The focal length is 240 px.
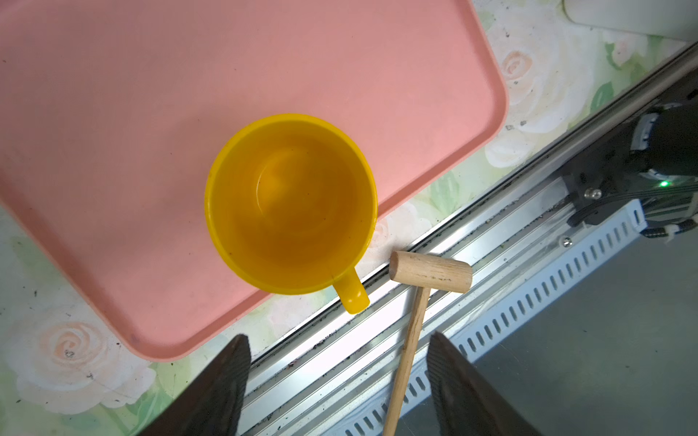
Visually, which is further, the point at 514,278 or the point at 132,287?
the point at 514,278

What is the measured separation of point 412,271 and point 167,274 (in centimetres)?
20.8

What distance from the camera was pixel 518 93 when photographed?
230 mm

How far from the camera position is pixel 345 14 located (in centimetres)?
20.1

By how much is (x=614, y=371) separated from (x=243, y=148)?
0.433 meters

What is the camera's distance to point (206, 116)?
0.643 feet

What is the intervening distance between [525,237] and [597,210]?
6.8 cm

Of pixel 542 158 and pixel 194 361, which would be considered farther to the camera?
pixel 542 158

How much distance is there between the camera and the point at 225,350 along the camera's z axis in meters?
0.083

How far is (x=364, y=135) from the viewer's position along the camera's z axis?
0.700 feet

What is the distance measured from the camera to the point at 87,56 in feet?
0.595

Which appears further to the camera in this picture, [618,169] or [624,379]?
[624,379]

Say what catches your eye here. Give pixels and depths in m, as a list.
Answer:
- yellow cup [291, 204]: 0.204 m
- pink tray [113, 112]: 0.188 m

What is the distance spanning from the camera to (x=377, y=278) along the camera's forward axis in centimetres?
23.4

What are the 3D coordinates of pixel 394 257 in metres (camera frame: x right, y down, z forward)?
(0.048, 0.040, 0.223)

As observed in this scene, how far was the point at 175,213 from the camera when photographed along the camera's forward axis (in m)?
0.201

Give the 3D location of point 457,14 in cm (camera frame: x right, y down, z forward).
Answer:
(10.1, -16.0, 21.3)

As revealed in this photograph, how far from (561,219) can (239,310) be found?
32.2 centimetres
